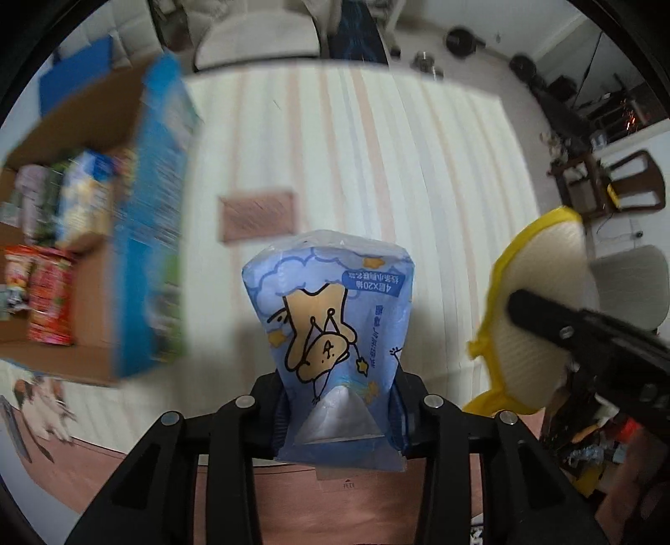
Operator: Between the point at <179, 260> and the point at <260, 284>, which is at greater depth? Answer in a sentence.
Robot: The more distant is the point at <179, 260>.
Operator: Is the point at <234, 218> at a shallower depth than the point at <321, 334>? (yes/no)
Robot: no
Operator: Find the distance between the point at <271, 207> and the camera. I need it in millimetres. Tell me briefly.
Robot: Estimated at 259 millimetres.
Operator: So how far away from us is the point at <202, 201> in this picture? I need it in millimetres. Answer in a sentence.
Robot: The depth is 246 millimetres.
Operator: Roughly how far is the point at <179, 260> from the point at <234, 218> in the actual scene? I need it in millimetres. Tell me briefly.
Robot: About 76 millimetres.
Operator: Depth estimate for the point at <403, 94>, please. I need it in millimetres. Answer in a sentence.
Robot: I'd say 295 millimetres.
